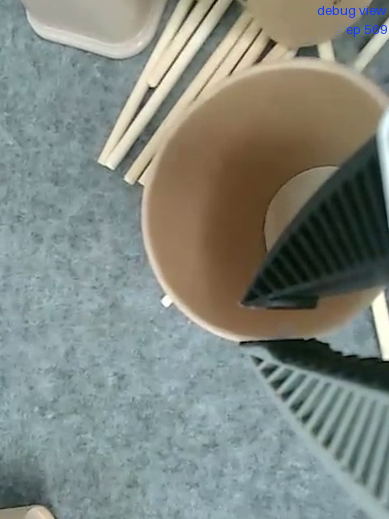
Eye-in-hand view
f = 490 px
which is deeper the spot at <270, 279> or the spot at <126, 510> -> the spot at <126, 510>
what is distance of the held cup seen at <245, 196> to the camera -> The depth is 7.6 inches.
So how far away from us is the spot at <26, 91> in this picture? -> The depth is 10.1 inches.
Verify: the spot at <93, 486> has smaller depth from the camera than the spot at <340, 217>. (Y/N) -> N
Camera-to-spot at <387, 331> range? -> Depth: 7.8 inches.
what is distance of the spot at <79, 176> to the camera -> The depth is 9.7 inches.
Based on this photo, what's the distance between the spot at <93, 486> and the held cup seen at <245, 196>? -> 5.7 inches
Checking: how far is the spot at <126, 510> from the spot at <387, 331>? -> That's roughly 5.3 inches.
